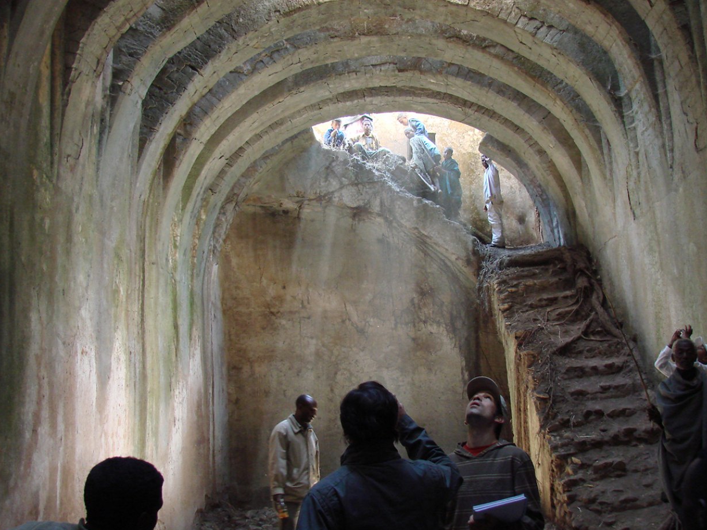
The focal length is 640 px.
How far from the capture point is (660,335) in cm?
655

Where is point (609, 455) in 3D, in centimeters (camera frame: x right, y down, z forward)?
(247, 184, 611)

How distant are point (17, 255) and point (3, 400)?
2.62 feet

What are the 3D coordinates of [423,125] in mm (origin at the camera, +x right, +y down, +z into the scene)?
(1706, -3376, 15485)

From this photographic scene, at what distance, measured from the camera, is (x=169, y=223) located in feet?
23.1

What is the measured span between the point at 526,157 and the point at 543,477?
4903 millimetres

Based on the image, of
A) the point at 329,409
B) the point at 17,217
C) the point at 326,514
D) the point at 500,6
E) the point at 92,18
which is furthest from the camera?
the point at 329,409

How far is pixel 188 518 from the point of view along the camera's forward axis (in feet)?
24.6

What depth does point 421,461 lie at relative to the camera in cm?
209

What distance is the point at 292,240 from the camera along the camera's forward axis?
36.7 feet

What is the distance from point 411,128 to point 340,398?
7118mm

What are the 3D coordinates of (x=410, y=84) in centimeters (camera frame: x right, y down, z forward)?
(78, -245, 869)

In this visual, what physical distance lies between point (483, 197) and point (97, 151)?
11.9 m

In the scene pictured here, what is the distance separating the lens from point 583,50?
262 inches

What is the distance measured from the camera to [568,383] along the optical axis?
6.97 metres

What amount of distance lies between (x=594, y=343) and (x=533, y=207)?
7.94 m

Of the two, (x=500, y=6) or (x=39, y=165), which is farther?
(x=500, y=6)

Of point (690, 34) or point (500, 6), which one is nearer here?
point (690, 34)

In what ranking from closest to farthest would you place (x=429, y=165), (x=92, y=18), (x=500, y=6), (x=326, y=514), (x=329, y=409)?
(x=326, y=514)
(x=92, y=18)
(x=500, y=6)
(x=329, y=409)
(x=429, y=165)

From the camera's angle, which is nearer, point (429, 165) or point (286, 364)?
point (286, 364)

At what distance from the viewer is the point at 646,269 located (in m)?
6.74

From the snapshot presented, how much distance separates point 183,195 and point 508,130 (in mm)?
4644

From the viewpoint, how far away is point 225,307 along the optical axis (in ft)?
35.4
